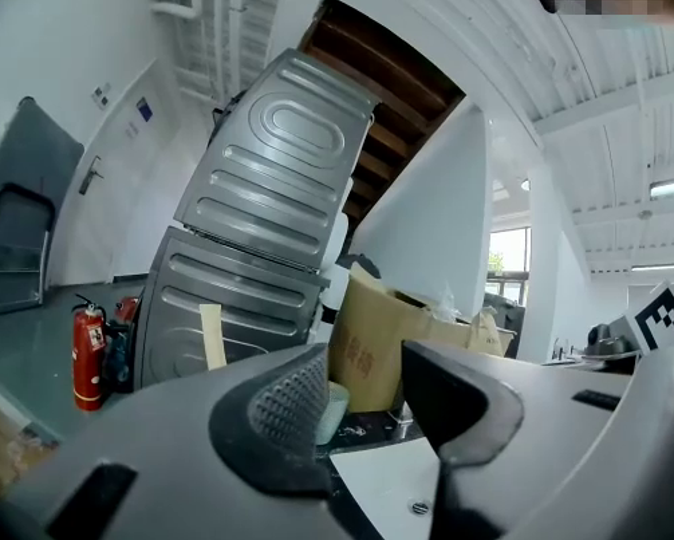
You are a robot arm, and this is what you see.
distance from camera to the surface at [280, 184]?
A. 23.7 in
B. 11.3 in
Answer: A
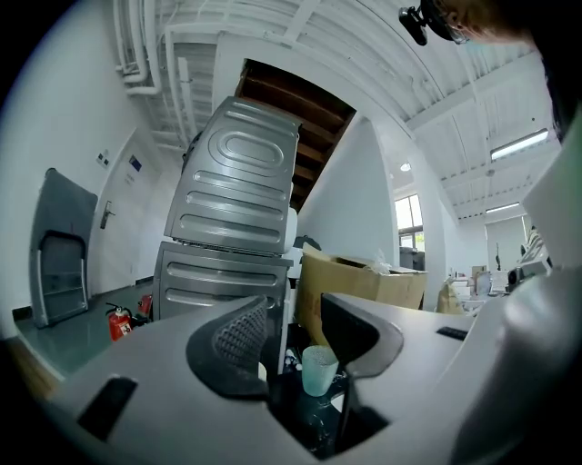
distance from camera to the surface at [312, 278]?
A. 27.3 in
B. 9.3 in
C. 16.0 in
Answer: A
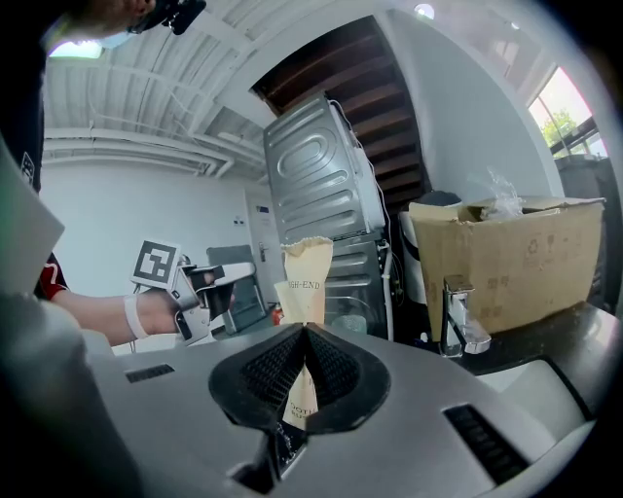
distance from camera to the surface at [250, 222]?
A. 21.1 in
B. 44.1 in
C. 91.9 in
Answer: C
